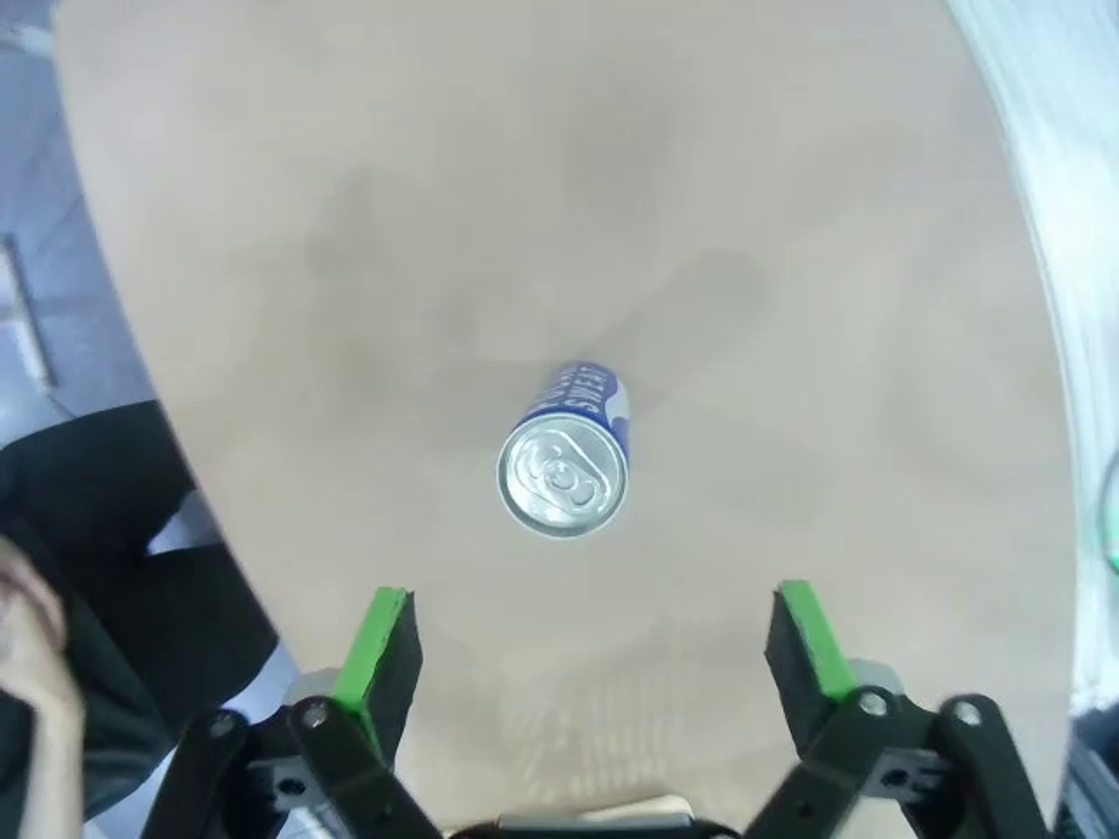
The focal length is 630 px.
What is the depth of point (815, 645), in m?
0.108
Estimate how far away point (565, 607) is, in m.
0.405
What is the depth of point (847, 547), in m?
0.376
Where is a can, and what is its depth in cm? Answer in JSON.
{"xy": [565, 455], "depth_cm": 24.2}
